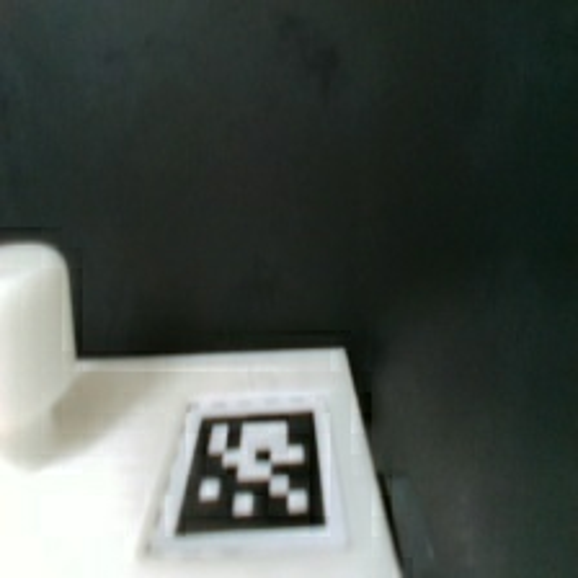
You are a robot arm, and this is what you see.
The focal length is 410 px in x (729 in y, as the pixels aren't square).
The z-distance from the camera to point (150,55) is 8 cm.
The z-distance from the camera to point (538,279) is 9 cm.
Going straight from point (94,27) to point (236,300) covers 4 cm.
